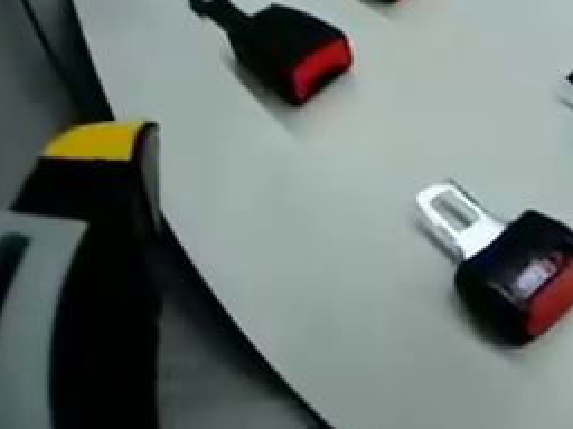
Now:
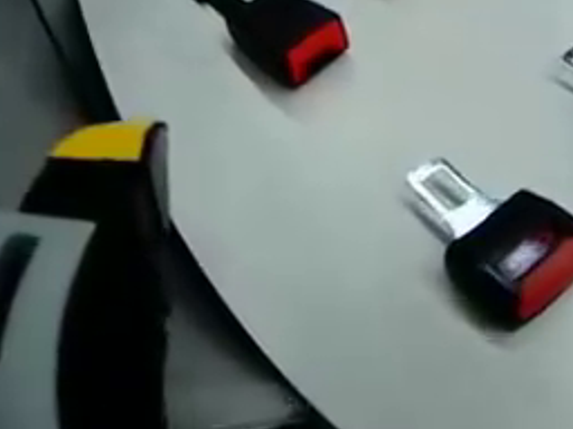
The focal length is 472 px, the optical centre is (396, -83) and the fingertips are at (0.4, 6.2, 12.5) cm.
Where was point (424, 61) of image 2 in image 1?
[428, 79]
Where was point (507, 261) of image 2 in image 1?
[517, 281]
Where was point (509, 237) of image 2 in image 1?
[518, 257]
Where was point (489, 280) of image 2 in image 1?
[498, 298]
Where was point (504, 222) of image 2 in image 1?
[513, 242]
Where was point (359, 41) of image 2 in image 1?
[362, 57]
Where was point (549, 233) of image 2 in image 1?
[557, 253]
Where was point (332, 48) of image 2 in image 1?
[336, 65]
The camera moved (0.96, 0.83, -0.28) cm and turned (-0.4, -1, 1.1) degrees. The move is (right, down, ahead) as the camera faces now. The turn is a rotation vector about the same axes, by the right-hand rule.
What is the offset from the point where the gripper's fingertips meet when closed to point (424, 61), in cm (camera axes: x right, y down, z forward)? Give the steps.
Same point in image 1: (428, 79)
Lens distortion: too large to triangulate
Estimated depth ≈ 27.8 cm
Right of the camera ≈ 1.7 cm
Down from the camera ≈ 8.8 cm
From the fingertips = (right, down, depth) - fingertips = (1.7, 8.8, 27.8) - (0.4, 6.2, 12.5) = (1.3, 2.6, 15.3) cm
Is that point where the fingertips would close? no
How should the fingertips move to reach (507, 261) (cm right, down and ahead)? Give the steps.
Same point in image 1: (517, 281)
Lens distortion: too large to triangulate
Estimated depth ≈ 13.7 cm
Right of the camera ≈ 4.1 cm
Down from the camera ≈ 12.8 cm
From the fingertips = (right, down, depth) - fingertips = (4.1, 12.8, 13.7) - (0.4, 6.2, 12.5) = (3.7, 6.6, 1.2) cm
Is that point where the fingertips would close? no
